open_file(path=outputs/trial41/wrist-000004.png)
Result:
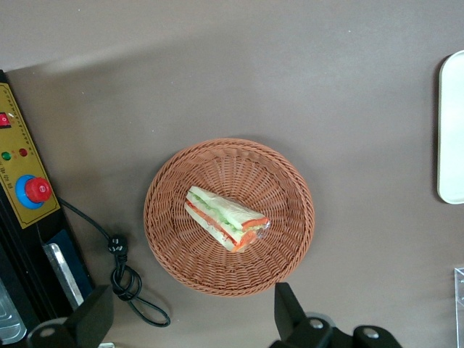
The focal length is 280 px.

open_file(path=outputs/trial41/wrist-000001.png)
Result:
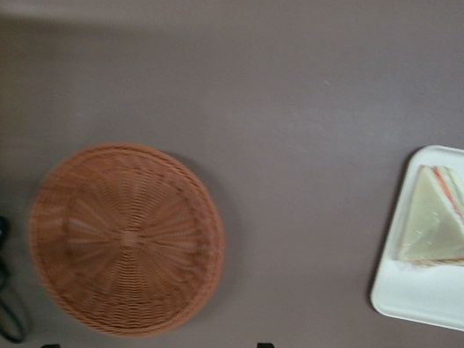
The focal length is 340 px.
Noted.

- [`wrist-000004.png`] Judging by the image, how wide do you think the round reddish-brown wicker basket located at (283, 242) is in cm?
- 29.2 cm
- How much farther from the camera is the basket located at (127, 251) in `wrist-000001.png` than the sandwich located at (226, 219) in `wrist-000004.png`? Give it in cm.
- 10.4 cm
